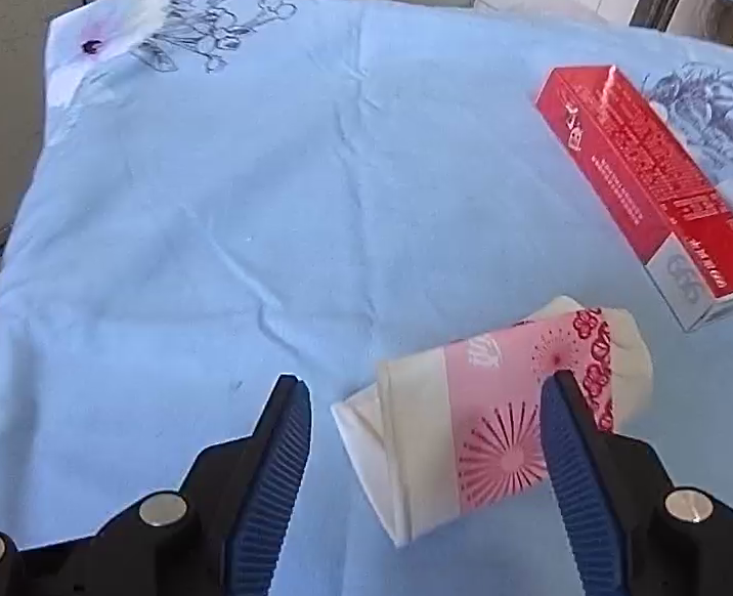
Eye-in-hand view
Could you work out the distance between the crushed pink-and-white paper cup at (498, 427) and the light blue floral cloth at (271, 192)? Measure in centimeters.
roughly 13.0 cm

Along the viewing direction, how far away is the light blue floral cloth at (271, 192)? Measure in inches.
roughly 9.5 in

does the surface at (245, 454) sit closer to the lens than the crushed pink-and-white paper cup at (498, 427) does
yes

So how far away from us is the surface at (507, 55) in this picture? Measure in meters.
roughly 0.306 m

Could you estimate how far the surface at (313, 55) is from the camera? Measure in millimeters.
roughly 289 mm

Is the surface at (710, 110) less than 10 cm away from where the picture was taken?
no

